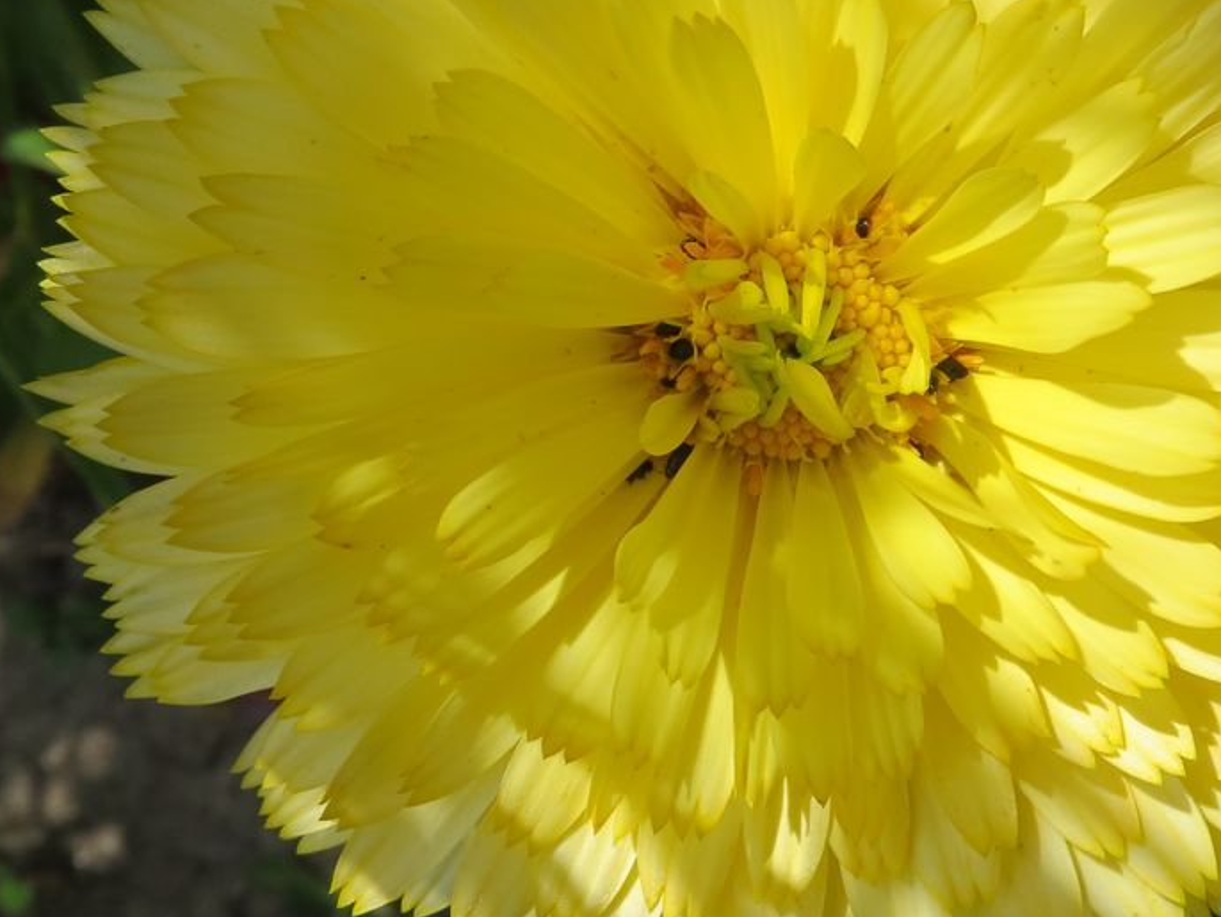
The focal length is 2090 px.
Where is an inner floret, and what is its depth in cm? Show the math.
Location: (792, 346)
Opposite edges: (646, 364), (935, 324)
Span in pixels = √((935 − 646)² + (364 − 324)²) = 292 px
Actual span ≈ 1.4 cm
Depth = focal length × actual span / span in pixels = 2090 × 1.4 / 292 = 10.0 cm
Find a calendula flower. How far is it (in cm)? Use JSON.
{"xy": [805, 310], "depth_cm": 10.0}
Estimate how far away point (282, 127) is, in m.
0.094
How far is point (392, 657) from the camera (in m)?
0.099
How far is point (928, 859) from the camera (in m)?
0.100
